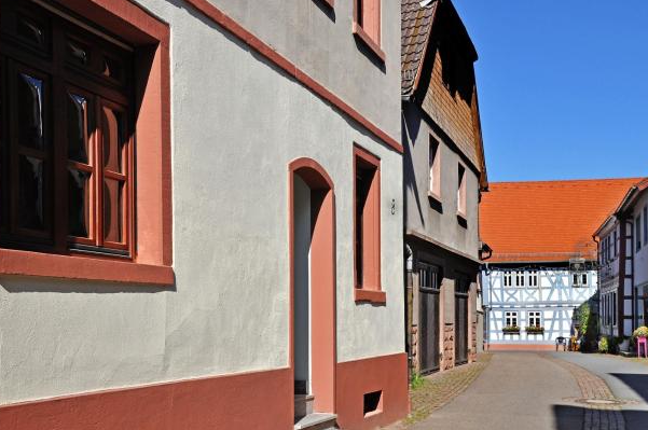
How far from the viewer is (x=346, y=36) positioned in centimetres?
1026

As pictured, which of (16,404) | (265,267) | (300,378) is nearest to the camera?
(16,404)

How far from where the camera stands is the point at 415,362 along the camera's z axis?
17548 millimetres

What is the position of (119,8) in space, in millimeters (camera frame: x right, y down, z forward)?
(-1192, -1204, 5479)

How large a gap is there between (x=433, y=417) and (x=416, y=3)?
902 centimetres

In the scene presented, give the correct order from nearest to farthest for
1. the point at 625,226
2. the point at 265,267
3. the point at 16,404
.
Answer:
1. the point at 16,404
2. the point at 265,267
3. the point at 625,226

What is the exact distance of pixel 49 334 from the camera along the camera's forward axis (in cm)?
476

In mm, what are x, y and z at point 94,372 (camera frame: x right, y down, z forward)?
(-1256, 861, 5158)

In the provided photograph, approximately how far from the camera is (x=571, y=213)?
54645mm

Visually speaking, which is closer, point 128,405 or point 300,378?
point 128,405

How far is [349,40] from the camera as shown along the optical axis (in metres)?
10.4

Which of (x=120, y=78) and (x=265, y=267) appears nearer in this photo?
(x=120, y=78)

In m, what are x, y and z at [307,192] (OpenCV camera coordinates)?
(-0.17, -0.23, 9.74)

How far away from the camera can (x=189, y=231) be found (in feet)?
20.8

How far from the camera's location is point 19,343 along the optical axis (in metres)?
4.53

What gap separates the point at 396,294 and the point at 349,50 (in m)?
3.32

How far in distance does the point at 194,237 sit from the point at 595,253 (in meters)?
47.3

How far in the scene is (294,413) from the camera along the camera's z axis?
8867mm

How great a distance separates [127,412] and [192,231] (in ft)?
4.71

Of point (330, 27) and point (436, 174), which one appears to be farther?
point (436, 174)

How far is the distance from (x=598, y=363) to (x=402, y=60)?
13956 millimetres

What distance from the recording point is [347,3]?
10303mm

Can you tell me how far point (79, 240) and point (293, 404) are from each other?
3.44 metres
